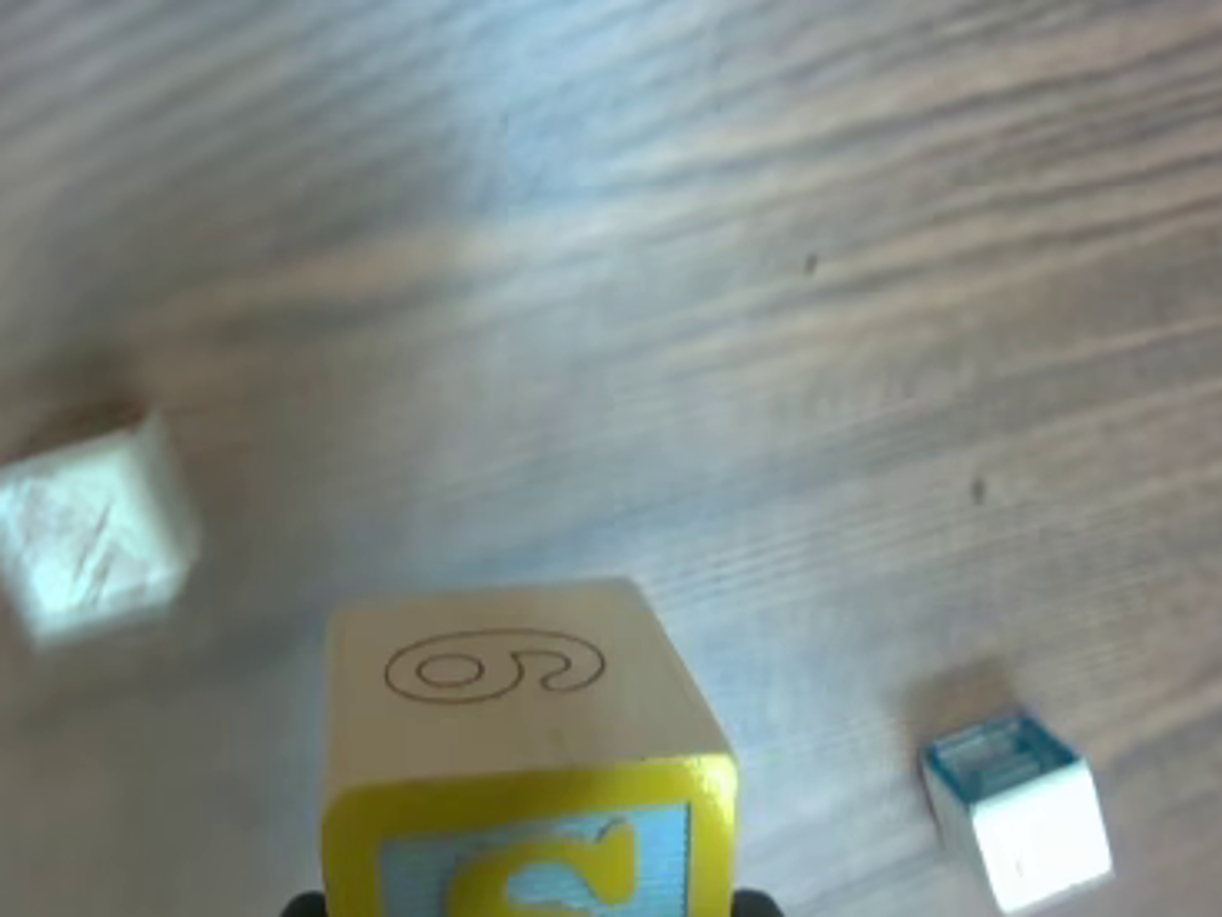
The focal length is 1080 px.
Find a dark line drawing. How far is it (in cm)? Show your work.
Position in the image: (459, 669)
Endpoints: (386, 666), (606, 666)
Apparent size = 606 - 386 = 220 px
Actual size ≈ 1.8 cm
Distance = focal length · actual size / apparent size = 1080 · 1.8 / 220 = 8.8 cm
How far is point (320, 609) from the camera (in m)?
0.25
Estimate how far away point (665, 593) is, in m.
0.26
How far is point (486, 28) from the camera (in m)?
0.21
